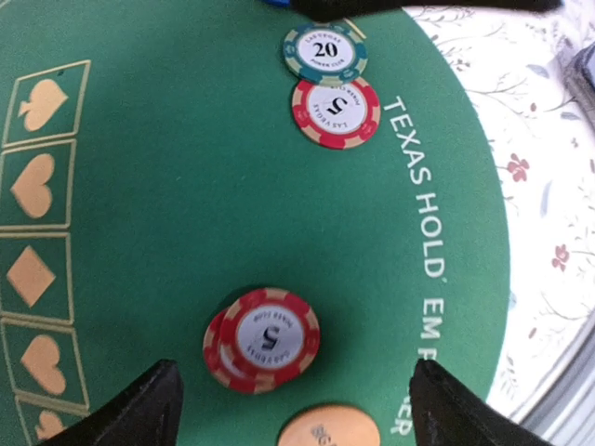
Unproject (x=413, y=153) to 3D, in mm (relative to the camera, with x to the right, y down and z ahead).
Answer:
(54, -30, 137)

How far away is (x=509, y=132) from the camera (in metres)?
0.147

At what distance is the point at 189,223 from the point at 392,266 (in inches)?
3.47

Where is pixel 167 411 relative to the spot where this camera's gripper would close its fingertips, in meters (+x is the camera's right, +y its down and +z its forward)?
(-0.040, 0.008, -0.013)

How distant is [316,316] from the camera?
0.418 ft

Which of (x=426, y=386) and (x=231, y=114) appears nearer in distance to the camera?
(x=426, y=386)

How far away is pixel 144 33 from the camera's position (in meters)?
0.132

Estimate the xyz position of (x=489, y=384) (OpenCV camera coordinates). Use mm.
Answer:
(104, 88, 131)

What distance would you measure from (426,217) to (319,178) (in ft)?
0.170

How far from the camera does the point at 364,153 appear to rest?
13.5 cm

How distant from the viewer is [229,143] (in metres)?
0.130

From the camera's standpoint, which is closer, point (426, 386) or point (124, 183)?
point (426, 386)

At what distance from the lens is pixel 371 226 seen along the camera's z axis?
0.435 ft

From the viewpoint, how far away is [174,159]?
0.420 feet

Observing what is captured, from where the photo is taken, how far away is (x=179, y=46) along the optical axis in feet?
0.434

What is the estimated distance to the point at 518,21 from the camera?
15.8cm

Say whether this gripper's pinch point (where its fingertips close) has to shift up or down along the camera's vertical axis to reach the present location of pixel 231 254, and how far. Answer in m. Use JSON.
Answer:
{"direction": "up", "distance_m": 0.037}

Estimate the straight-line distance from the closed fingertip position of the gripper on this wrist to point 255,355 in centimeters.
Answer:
2.9

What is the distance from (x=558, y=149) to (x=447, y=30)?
0.336 feet

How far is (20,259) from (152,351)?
0.276ft

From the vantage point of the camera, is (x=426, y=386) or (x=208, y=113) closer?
(x=426, y=386)

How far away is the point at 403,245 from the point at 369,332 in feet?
0.133

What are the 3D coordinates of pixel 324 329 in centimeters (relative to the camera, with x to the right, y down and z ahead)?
(1.2, 4.6, 12.7)

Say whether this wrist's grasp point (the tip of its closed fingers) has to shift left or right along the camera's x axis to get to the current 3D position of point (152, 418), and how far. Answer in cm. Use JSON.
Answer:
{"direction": "left", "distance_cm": 4.1}

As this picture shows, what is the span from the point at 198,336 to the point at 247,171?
2.86 inches
